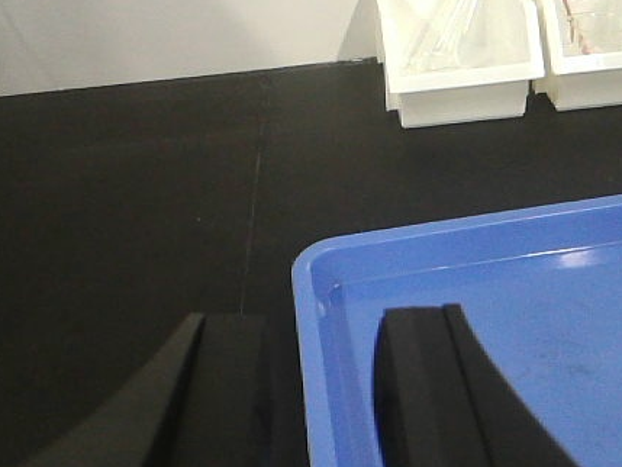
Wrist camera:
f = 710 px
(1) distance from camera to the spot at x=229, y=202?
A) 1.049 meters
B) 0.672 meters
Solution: B
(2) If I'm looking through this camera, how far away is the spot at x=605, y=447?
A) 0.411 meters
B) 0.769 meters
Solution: A
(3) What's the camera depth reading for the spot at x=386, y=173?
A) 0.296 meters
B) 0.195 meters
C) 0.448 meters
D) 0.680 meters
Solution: D
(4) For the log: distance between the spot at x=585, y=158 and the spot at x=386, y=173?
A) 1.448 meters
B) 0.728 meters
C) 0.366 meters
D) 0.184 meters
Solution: D
